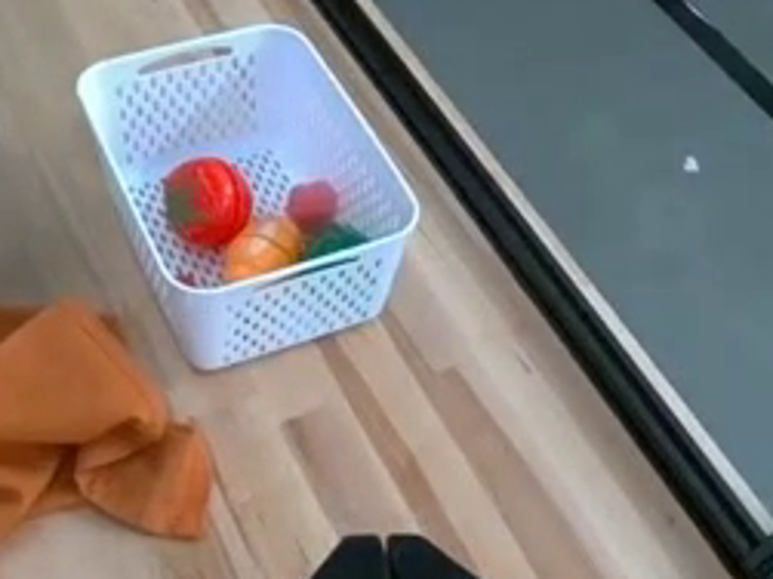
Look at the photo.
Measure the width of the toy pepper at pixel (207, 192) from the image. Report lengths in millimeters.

My estimate is 50 mm.

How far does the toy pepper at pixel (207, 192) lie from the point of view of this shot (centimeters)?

59.1 cm from the camera.

